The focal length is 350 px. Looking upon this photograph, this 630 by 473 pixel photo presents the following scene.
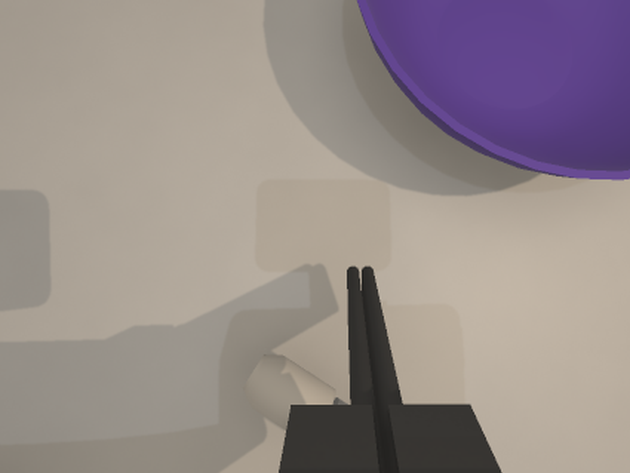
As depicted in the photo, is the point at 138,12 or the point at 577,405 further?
the point at 138,12

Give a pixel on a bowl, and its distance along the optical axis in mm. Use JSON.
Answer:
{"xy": [550, 46], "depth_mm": 165}

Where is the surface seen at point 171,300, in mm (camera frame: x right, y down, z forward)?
(-62, 27, 155)

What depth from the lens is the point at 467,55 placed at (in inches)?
6.47

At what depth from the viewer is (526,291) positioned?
6.12 inches

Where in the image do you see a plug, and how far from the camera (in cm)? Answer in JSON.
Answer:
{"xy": [285, 389], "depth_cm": 13.1}

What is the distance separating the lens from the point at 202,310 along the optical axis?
155 millimetres

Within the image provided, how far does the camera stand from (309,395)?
13.2 cm

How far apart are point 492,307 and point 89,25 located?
232 millimetres

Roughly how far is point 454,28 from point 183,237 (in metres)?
0.166

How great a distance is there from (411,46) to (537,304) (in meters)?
0.134

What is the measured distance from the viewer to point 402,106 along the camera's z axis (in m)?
0.165

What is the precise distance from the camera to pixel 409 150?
0.163 meters

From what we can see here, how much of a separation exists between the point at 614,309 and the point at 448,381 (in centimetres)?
8.6

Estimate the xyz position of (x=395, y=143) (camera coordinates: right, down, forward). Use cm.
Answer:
(3.9, -4.5, 16.3)

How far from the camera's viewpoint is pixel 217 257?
157mm

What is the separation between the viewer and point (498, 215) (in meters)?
0.159
